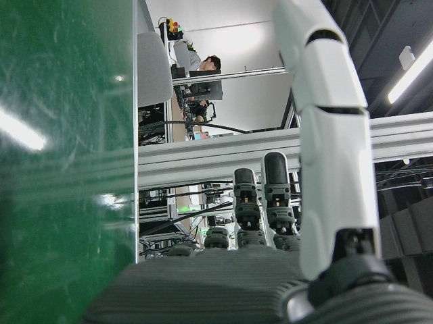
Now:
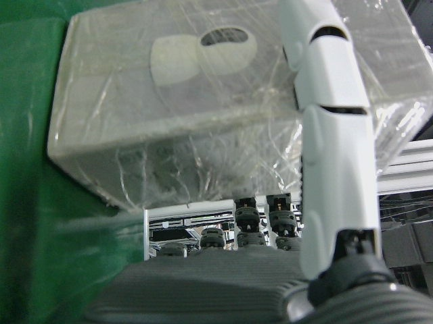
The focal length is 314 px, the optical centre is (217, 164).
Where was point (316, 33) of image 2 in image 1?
moved
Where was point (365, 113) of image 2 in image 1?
on the gripper
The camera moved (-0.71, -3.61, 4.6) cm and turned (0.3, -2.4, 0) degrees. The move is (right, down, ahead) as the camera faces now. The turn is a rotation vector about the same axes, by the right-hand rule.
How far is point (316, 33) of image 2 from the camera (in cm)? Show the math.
Match in image 1: it moved, so can't triangulate
Estimated depth ≈ 9.1 cm
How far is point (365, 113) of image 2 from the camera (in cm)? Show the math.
Match in image 1: it moves with the camera, so can't triangulate
Estimated depth ≈ 8.2 cm
